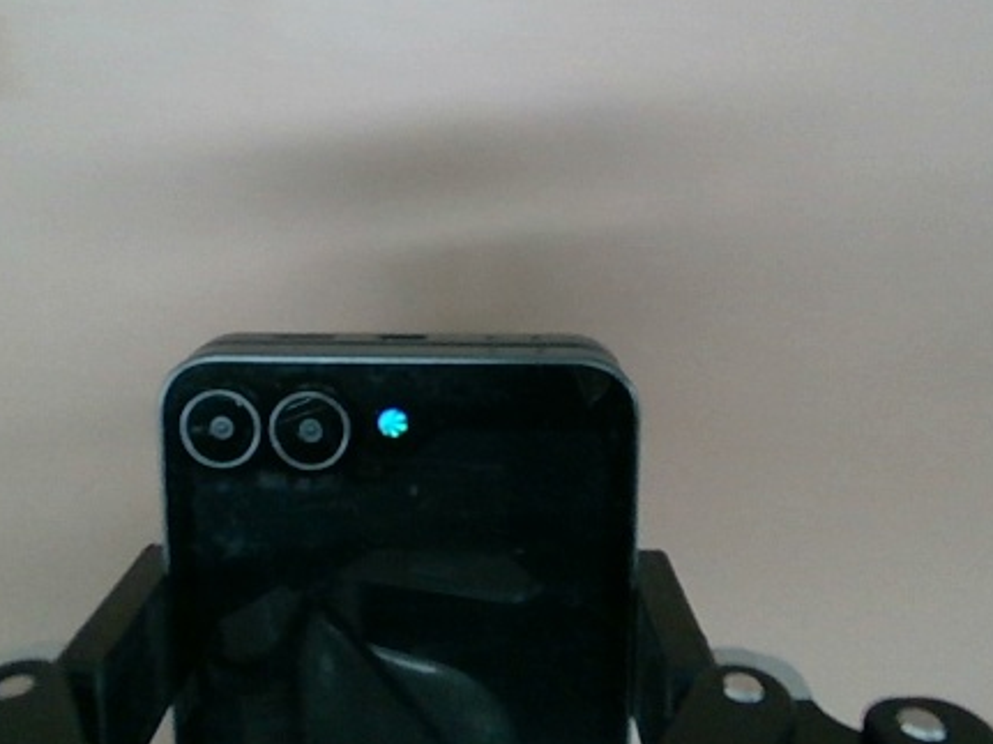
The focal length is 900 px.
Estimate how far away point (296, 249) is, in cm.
33.9
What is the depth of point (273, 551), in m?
0.143
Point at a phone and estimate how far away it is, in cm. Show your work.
Location: (404, 510)
Edges: (169, 560), (634, 560)
Apparent size = 634 - 169 = 465 px
Physical size ≈ 7.4 cm
Distance from the camera = focal length * physical size / apparent size = 900 * 7.4 / 465 = 14.3 cm
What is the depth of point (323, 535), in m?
0.142
